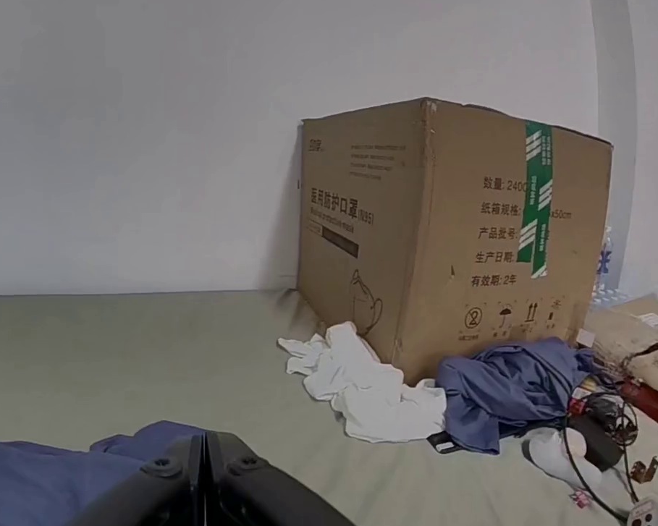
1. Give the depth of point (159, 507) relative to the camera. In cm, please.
6.6 cm
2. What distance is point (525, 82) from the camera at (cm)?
137.8 cm
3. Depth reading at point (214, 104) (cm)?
104.7 cm
